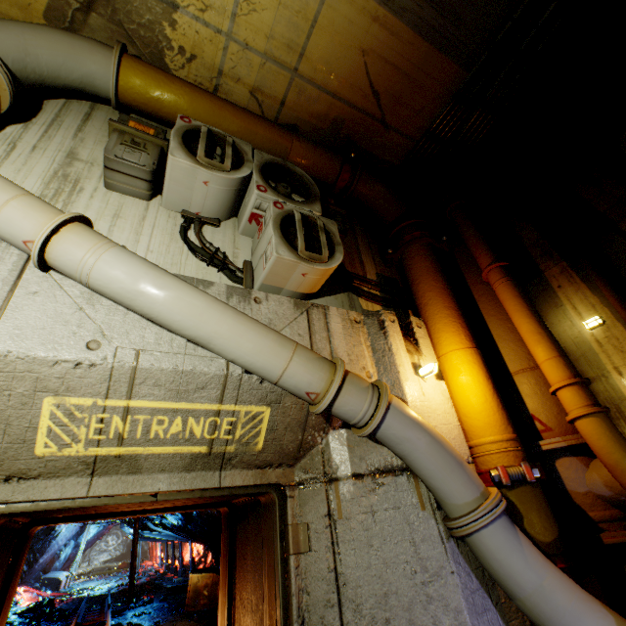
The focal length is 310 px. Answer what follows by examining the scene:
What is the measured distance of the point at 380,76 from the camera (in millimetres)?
4301

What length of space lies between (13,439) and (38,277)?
103cm

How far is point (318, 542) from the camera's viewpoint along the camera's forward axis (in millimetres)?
2445

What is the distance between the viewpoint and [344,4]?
3.65 metres

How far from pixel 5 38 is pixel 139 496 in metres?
3.91

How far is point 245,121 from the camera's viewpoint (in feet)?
12.6

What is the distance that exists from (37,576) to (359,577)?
89.7 feet

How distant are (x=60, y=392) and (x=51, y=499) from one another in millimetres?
677

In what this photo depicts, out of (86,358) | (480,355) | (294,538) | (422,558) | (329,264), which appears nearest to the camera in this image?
(86,358)

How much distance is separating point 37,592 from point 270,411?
22.9m

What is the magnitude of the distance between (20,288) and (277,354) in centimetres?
171

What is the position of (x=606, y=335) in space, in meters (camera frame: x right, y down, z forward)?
(3.67, 0.27, 3.91)

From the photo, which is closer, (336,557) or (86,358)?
(86,358)

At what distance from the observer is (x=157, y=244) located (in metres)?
3.05

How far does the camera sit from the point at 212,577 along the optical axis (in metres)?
10.3

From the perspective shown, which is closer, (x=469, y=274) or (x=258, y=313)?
(x=258, y=313)

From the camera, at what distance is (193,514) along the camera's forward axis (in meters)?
12.0

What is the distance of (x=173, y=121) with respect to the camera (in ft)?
12.1

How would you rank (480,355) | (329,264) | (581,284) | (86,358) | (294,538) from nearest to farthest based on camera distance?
(86,358) → (294,538) → (329,264) → (480,355) → (581,284)

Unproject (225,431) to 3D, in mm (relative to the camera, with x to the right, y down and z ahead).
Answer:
(-681, 925, 2436)

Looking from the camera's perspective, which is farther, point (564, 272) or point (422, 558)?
point (564, 272)

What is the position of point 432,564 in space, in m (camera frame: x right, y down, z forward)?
(0.87, 1.82, 2.26)

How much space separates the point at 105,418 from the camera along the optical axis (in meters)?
2.07
